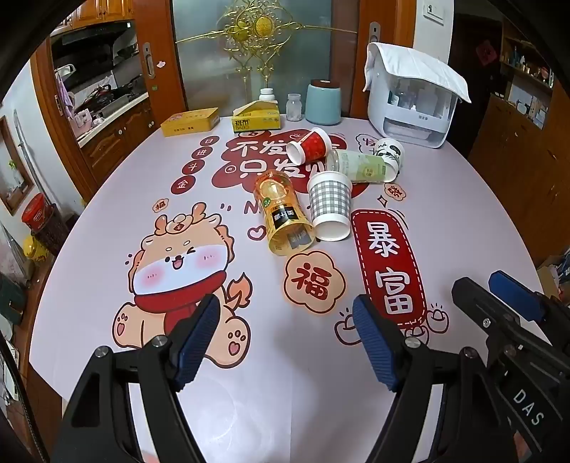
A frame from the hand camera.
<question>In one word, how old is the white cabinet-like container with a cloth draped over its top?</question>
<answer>Unknown</answer>
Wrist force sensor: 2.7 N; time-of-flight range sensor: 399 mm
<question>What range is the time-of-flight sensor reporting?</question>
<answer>The time-of-flight sensor reports a range of 399 mm.</answer>
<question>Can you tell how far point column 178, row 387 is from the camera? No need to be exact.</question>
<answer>around 6 cm</answer>
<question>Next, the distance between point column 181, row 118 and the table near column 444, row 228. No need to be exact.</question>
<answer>around 78 cm</answer>
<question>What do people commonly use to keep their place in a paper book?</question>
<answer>A bookmark</answer>
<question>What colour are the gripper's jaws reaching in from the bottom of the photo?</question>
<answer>The gripper's jaws are black.</answer>
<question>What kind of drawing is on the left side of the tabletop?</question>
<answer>A smiling cartoon animal</answer>
